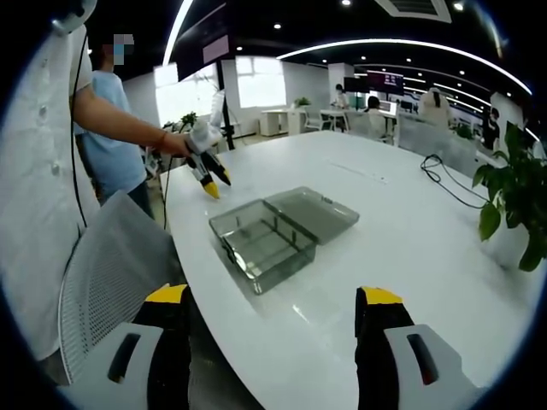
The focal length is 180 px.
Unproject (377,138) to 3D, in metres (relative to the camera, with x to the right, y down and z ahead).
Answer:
(1.269, -0.867, 1.848)

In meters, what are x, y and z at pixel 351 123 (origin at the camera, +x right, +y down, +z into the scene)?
(0.956, -1.059, 1.910)

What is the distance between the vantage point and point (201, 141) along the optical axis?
38.5 cm

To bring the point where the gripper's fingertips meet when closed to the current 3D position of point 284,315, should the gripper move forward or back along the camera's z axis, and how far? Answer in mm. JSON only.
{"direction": "forward", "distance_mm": 78}

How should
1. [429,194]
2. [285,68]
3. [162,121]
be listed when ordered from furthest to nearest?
[285,68], [162,121], [429,194]

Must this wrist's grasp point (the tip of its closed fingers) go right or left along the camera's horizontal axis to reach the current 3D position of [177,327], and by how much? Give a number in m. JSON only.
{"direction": "left", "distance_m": 0.053}

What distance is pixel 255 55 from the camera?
400.2 centimetres

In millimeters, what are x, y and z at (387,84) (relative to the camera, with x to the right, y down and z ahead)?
(1644, -1803, 1771)

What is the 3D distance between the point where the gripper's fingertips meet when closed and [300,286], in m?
0.13

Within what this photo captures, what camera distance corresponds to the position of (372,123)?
1721 millimetres

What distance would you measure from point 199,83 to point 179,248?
5.20 m

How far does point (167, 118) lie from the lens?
370.8 centimetres

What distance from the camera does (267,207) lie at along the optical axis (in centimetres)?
35.3

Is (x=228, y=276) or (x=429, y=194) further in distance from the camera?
(x=429, y=194)

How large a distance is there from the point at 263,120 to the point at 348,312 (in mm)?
5083

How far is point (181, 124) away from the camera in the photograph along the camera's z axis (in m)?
2.76

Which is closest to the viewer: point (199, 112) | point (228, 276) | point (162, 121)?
point (228, 276)

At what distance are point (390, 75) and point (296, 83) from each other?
416.8 centimetres

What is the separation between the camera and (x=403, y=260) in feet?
0.81

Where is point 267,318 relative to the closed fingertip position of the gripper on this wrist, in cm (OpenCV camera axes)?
(-1.3, 7.8, 7.6)

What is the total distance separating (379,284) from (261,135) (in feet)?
17.05

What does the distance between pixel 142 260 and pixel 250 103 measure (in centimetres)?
548.6

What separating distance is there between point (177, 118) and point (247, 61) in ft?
8.75

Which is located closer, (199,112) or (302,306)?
(302,306)

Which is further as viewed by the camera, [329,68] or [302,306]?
[329,68]

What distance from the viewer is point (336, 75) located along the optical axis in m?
4.37

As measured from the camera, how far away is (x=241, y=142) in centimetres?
438.2
